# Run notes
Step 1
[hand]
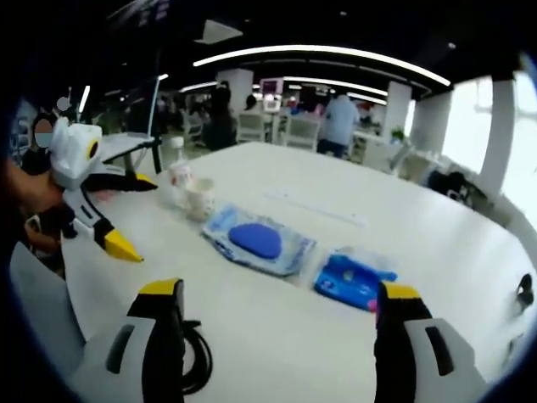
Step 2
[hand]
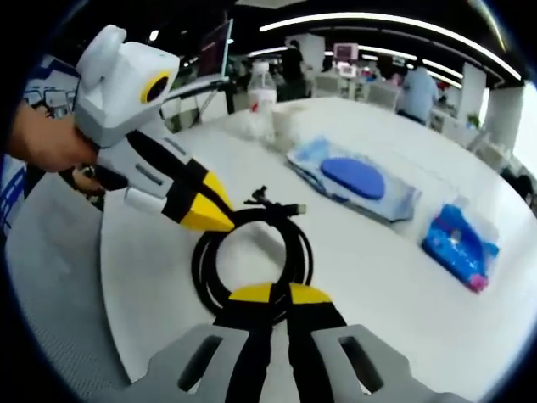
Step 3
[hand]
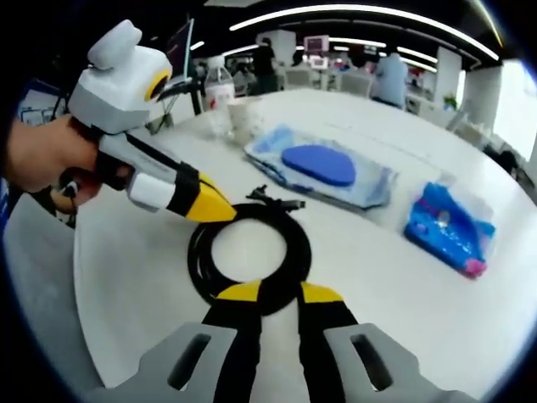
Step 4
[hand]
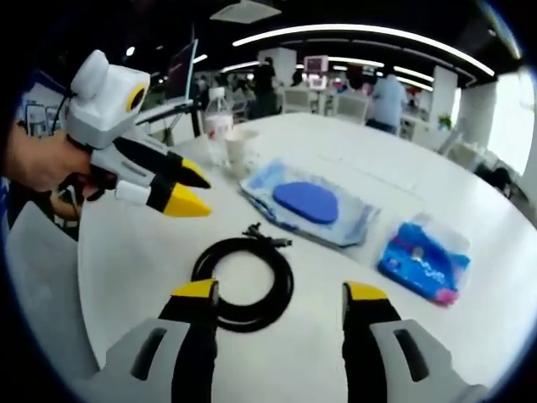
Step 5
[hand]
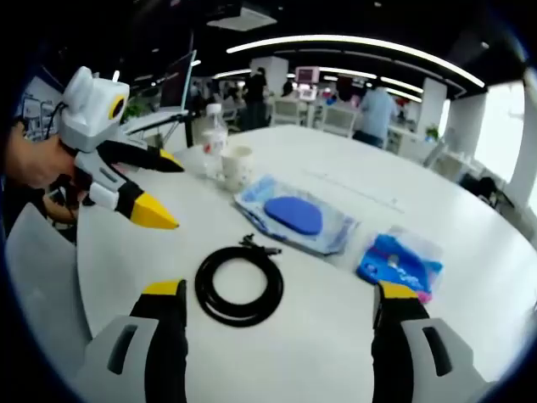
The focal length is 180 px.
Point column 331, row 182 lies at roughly 431 mm from the camera.
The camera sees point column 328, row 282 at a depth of 205 mm.
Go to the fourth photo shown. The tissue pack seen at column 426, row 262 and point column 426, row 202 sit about 192 mm from each other.
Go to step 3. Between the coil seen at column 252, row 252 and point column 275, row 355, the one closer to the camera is point column 275, row 355.
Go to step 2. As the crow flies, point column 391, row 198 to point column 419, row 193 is 57 mm.
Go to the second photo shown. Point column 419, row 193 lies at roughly 198 mm from the camera.
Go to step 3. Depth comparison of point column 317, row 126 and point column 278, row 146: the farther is point column 317, row 126.
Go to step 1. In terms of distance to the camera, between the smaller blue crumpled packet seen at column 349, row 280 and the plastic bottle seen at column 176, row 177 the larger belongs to the plastic bottle.
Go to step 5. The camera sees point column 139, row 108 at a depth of 2229 mm.
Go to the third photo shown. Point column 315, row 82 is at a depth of 2685 mm.
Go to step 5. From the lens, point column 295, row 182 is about 421 mm away.
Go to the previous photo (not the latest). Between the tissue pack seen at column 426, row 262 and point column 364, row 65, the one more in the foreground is the tissue pack seen at column 426, row 262.
